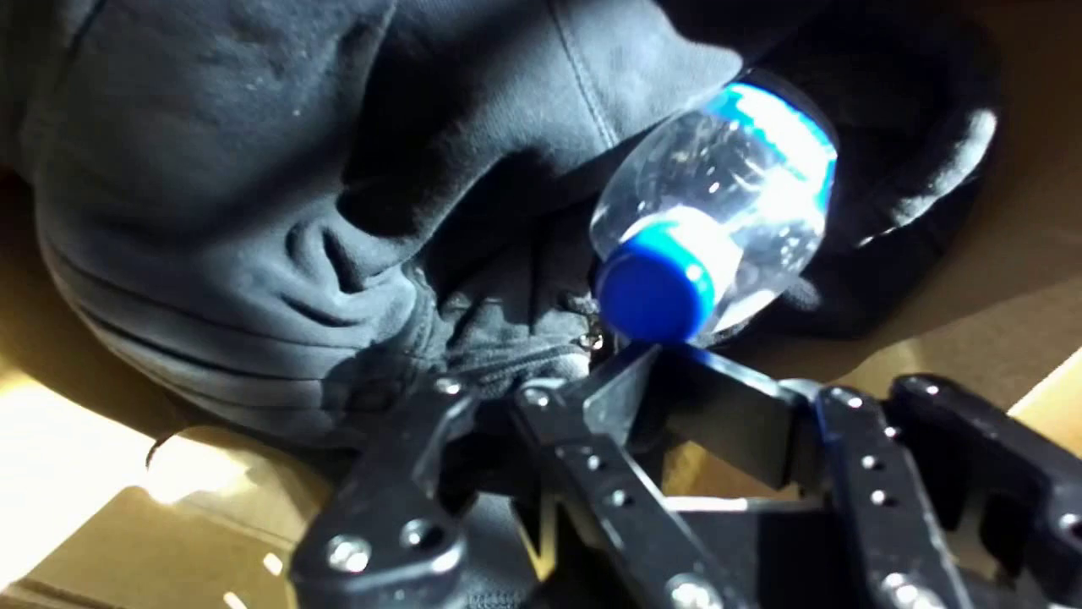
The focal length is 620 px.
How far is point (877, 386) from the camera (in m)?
0.260
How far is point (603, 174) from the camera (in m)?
0.218
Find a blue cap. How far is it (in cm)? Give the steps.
Pixel: (655, 282)
Endpoints: (618, 247), (691, 337)
Apparent size = √((691 − 618)² + (337 − 247)²) = 116 px
Physical size ≈ 2.9 cm
Distance from the camera = focal length × physical size / apparent size = 620 × 2.9 / 116 = 15.5 cm
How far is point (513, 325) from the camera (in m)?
0.267
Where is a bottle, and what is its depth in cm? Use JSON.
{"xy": [704, 280], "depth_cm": 15.1}
